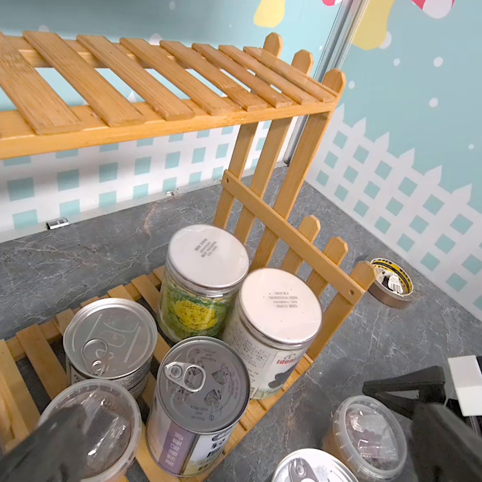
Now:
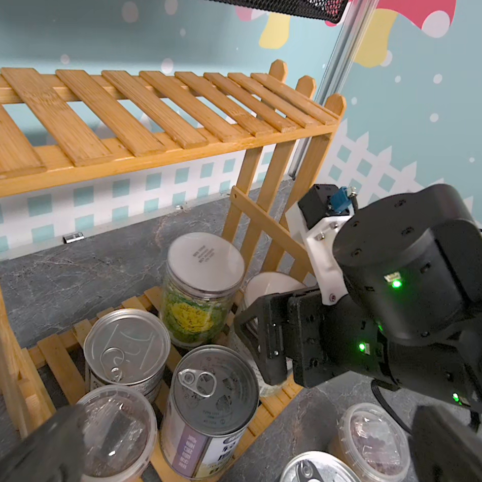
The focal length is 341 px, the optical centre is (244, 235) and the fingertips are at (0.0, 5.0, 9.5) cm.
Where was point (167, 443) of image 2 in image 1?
[153, 439]
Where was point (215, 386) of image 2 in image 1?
[203, 379]
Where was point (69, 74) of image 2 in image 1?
[38, 36]
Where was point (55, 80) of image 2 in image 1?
[21, 43]
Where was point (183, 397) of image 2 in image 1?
[170, 392]
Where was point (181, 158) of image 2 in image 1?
[163, 131]
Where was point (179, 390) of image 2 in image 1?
[165, 384]
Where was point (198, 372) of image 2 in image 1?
[186, 365]
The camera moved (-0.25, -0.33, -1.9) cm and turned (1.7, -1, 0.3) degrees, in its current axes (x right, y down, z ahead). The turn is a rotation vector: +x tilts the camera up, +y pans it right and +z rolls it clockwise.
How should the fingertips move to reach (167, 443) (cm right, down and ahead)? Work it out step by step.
Same point in image 1: (153, 439)
Lens distortion: small
Corrected for the turn = (153, 439) rotated by (-1.7, 1, -0.3) degrees = (159, 452)
Shift in y = 452 - 443 = 9 px, too small to triangulate
Estimated depth: about 29.5 cm
Right of the camera: about -6.7 cm
Down from the camera: about 16.9 cm
Offset = (right, down, depth) - fingertips = (-6.7, 16.9, 29.5) - (0.0, 5.0, 9.5) = (-6.7, 11.9, 20.0) cm
Would the fingertips close on that exact spot? no
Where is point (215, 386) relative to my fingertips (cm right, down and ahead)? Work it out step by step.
Same point in image 1: (203, 379)
Lens distortion: small
Corrected for the turn = (203, 379) rotated by (-1.7, 1, -0.3) degrees = (209, 391)
Shift in x = 209 - 215 = -6 px, too small to triangulate
Estimated depth: about 28.5 cm
Right of the camera: about -2.5 cm
Down from the camera: about 11.8 cm
Offset = (right, down, depth) - fingertips = (-2.5, 11.8, 28.5) - (0.0, 5.0, 9.5) = (-2.5, 6.8, 19.0) cm
Would the fingertips close on that exact spot? no
